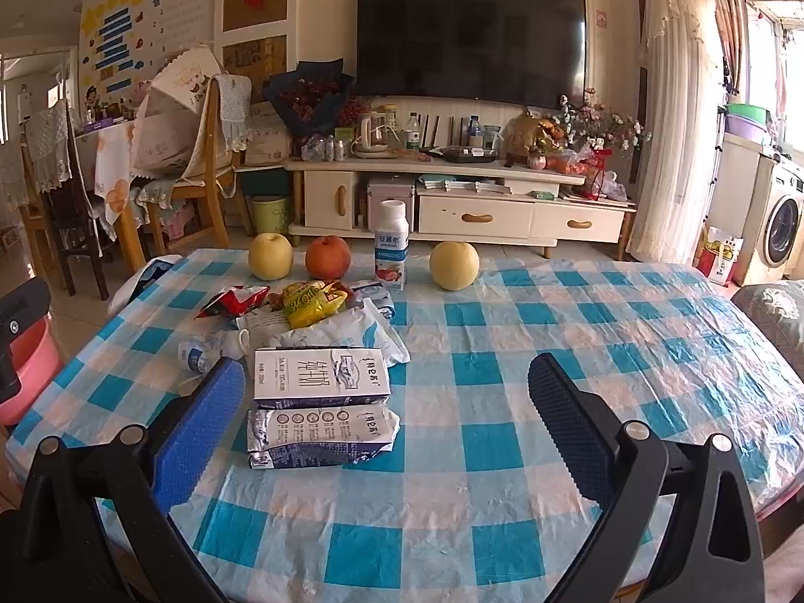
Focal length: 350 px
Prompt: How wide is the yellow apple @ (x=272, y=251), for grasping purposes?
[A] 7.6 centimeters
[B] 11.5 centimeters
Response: [A]

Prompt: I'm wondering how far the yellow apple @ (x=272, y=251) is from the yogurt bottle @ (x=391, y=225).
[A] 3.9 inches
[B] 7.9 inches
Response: [B]

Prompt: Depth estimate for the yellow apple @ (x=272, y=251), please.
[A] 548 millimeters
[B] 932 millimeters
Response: [A]

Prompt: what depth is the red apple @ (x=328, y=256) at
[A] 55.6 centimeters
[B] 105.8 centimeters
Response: [A]

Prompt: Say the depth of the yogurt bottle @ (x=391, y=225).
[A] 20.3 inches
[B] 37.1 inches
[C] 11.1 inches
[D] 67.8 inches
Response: [A]

